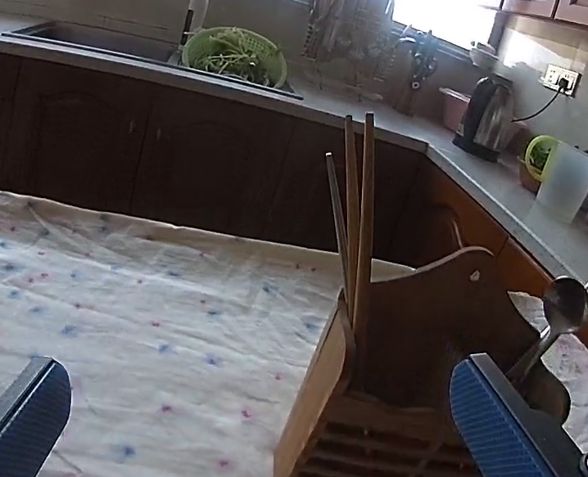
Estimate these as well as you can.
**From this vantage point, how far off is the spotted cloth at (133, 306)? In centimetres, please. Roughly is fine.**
43 centimetres

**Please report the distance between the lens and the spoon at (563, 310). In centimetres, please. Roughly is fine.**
28 centimetres

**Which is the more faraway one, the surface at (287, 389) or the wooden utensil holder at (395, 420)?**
The surface at (287, 389)

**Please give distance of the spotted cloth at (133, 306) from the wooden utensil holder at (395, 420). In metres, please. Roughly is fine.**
0.27 metres

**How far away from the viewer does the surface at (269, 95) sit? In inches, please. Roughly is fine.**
47 inches

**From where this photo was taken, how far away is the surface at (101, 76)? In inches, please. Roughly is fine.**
43 inches

